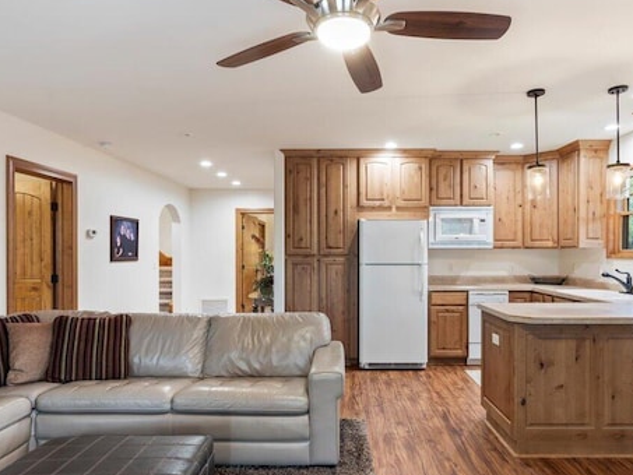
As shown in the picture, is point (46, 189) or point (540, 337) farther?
point (46, 189)

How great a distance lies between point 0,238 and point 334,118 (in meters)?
3.03

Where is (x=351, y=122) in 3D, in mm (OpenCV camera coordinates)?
(337, -1066, 3929)

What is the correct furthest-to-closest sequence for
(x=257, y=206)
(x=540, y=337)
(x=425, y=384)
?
(x=257, y=206) → (x=425, y=384) → (x=540, y=337)

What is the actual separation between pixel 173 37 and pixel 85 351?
2.11 m

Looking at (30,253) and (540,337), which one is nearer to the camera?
(540,337)

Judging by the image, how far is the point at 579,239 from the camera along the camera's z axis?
14.8 feet

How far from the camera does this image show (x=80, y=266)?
4722mm

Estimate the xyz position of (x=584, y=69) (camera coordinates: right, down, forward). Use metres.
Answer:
(1.79, -1.12, 2.73)

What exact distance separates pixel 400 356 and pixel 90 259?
368 centimetres

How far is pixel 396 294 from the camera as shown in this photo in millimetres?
4592

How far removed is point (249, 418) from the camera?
2478 millimetres

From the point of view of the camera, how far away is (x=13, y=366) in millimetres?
2822

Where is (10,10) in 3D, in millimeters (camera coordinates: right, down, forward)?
(-1519, -1128, 2244)

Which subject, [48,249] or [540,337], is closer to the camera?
[540,337]

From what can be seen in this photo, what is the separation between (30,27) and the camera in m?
2.40

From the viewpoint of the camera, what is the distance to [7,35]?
2496 millimetres

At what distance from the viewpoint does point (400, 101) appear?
132 inches

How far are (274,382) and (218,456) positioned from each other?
0.53m

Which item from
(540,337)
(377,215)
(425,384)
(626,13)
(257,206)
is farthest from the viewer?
(257,206)

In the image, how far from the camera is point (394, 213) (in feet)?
16.3

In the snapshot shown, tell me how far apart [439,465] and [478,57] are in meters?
2.53

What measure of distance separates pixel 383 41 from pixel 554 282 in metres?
4.33
